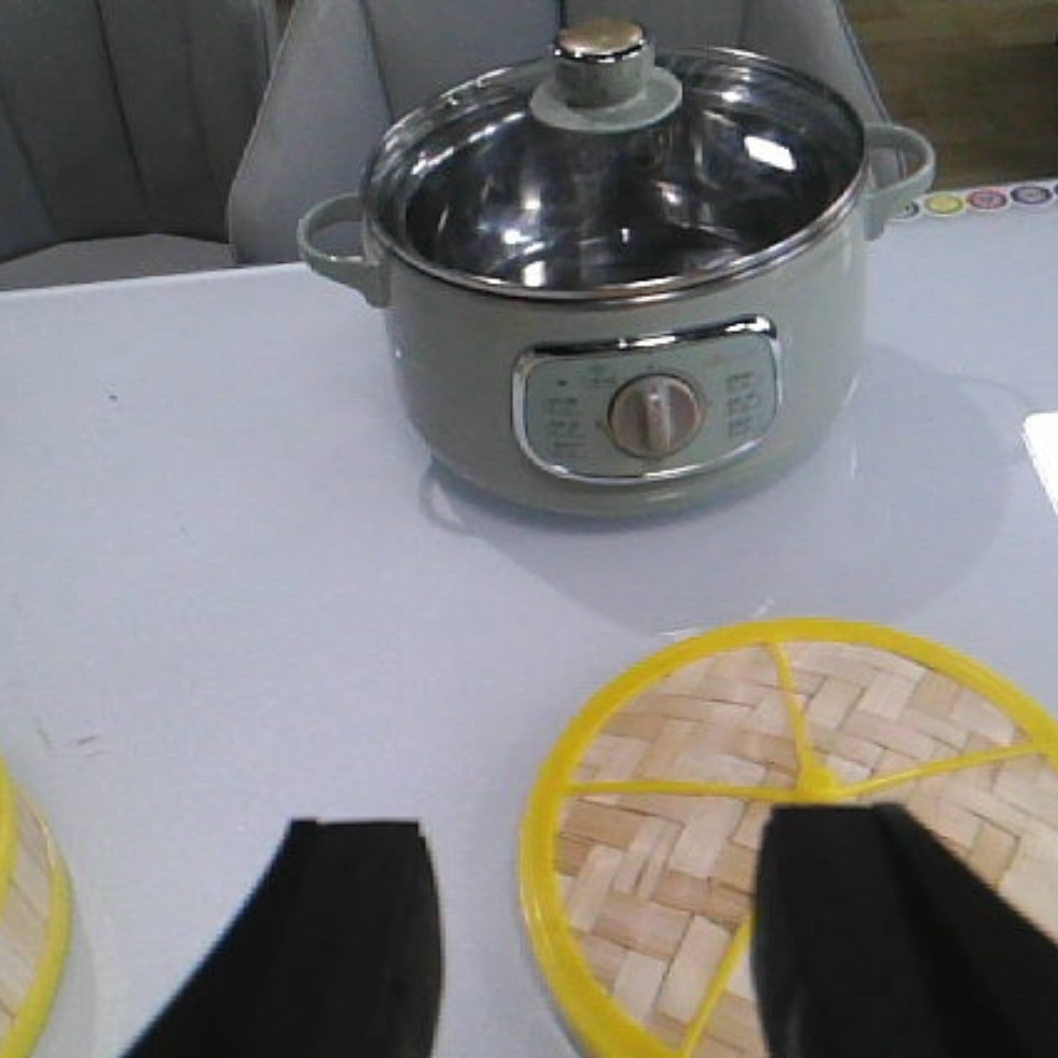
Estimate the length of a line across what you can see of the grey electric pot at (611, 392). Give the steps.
True span ≈ 25.3 cm
Opposite edges: (366, 176), (857, 362)
Span in pixels = √((857 - 366)² + (362 - 176)²) = 525 px
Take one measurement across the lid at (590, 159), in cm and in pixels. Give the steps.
True span ≈ 23.5 cm
Opposite edges: (368, 173), (862, 144)
Span in pixels = √((862 - 368)² + (173 - 144)²) = 495 px
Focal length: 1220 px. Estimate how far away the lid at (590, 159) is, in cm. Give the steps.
Distance from the camera = focal length · true span / span in pixels = 1220 · 23.5 / 495 = 57.9 cm
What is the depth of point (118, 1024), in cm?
45.0
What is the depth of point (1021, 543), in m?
0.583
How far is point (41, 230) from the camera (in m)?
1.502
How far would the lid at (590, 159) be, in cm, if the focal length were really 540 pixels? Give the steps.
Distance from the camera = focal length · true span / span in pixels = 540 · 23.5 / 495 = 25.6 cm
